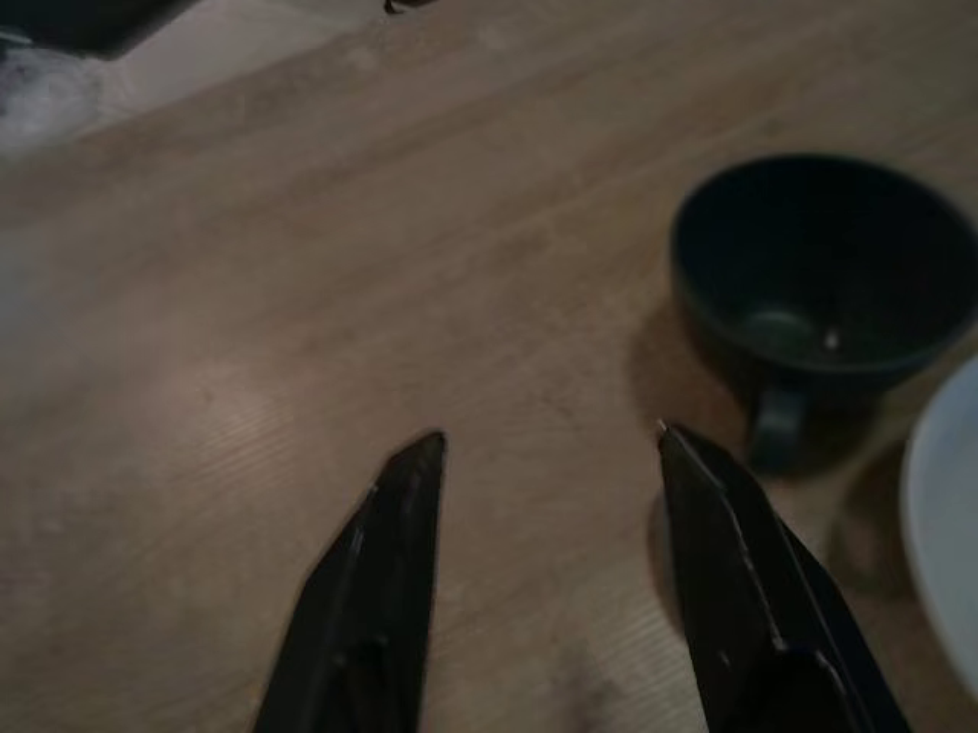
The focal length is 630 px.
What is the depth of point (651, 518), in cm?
23.7
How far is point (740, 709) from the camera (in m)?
0.071
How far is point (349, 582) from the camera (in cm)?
7.2
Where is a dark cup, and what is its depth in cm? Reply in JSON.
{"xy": [792, 312], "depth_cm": 26.4}
